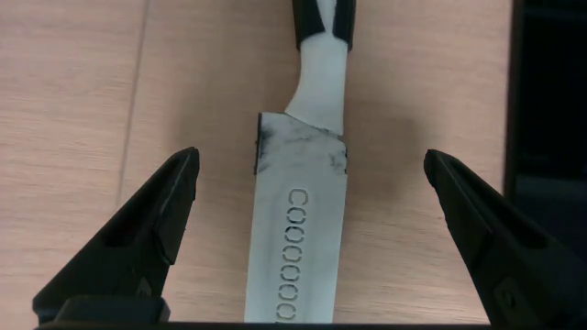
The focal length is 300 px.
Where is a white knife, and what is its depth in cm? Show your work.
Position in the image: (300, 189)
Edge pixels: (257, 157), (346, 164)
Span in pixels = √((346 − 257)² + (164 − 157)²) = 89 px
Actual span ≈ 4.3 cm
Distance = focal length × actual span ÷ span in pixels = 300 × 4.3 ÷ 89 = 14.5 cm
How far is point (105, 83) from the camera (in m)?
0.164
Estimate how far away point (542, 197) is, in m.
0.162
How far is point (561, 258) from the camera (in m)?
0.072
